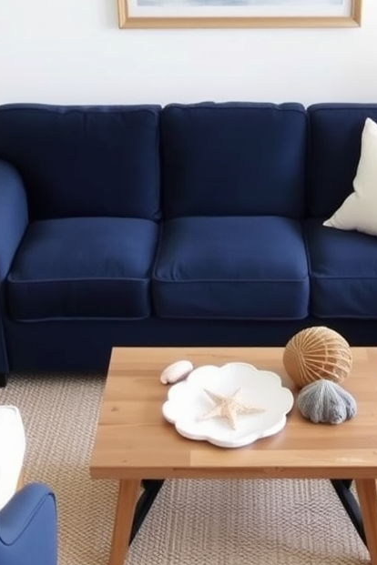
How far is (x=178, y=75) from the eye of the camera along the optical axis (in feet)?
11.9

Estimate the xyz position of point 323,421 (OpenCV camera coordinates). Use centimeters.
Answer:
(34, 34, 242)

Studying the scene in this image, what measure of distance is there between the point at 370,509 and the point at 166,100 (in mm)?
1830

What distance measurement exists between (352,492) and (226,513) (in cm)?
36

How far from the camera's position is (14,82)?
367 centimetres

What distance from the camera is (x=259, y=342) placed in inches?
125

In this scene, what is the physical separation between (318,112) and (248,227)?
0.48 metres

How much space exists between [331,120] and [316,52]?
35 centimetres

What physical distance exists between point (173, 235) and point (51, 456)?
84 centimetres

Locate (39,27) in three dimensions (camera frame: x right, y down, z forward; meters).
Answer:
(-0.54, -0.94, 3.57)

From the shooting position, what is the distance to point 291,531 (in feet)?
8.80

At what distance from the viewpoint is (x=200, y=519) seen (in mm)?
2736

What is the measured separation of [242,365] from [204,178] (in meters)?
0.96

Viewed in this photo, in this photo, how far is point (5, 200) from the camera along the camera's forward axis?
10.6 ft

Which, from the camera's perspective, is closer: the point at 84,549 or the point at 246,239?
the point at 84,549

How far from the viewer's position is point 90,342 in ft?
10.5

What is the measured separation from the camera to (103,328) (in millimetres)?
3171

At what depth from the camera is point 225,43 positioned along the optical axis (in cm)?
356

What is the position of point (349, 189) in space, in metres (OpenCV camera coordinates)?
(0.57, -0.33, 3.39)
